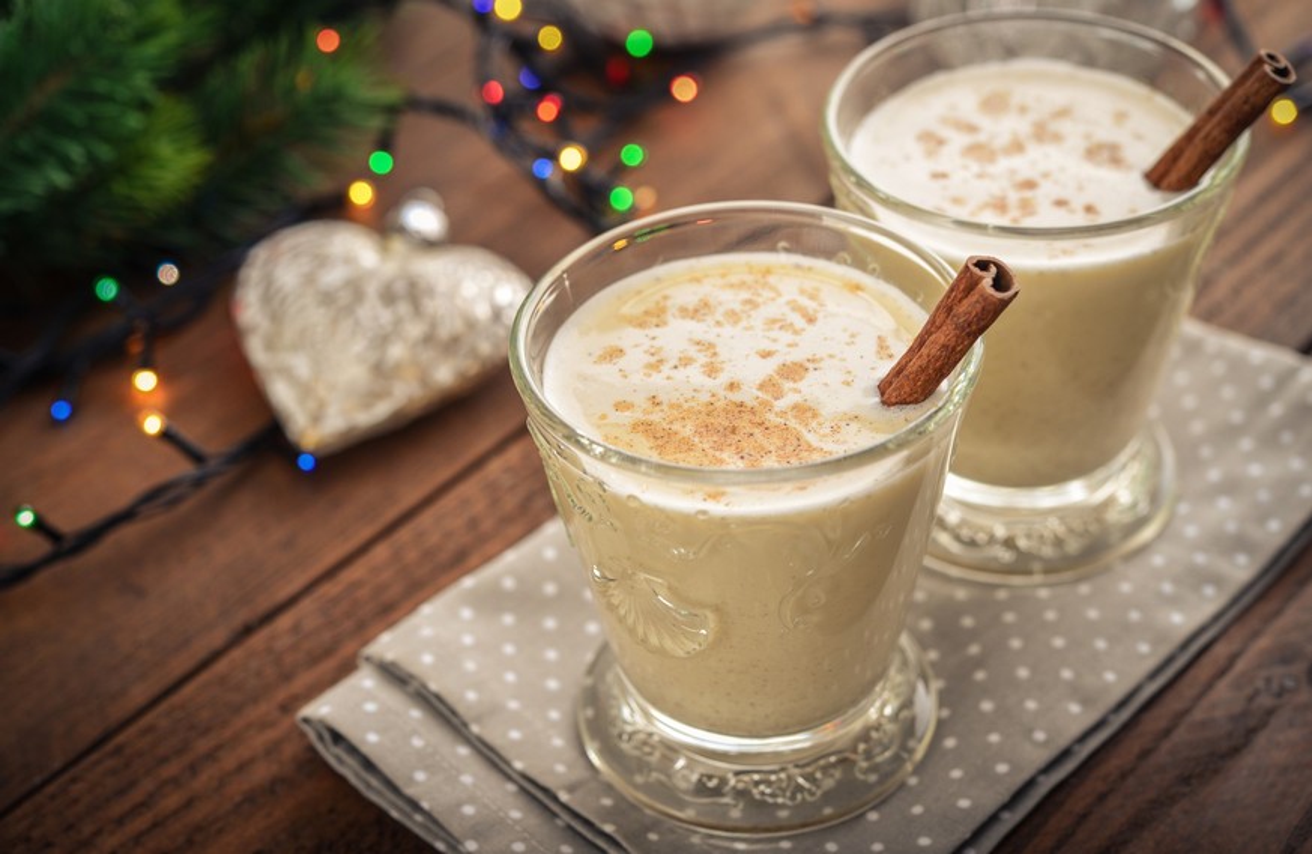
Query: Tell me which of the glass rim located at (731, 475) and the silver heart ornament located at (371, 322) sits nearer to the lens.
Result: the glass rim
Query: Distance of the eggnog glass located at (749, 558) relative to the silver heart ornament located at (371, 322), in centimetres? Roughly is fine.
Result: ~17 cm
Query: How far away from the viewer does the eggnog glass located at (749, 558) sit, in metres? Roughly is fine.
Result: ~0.40 m
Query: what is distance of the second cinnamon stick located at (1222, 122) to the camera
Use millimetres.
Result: ~442 mm
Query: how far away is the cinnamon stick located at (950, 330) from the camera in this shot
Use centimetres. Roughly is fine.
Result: ~39 cm
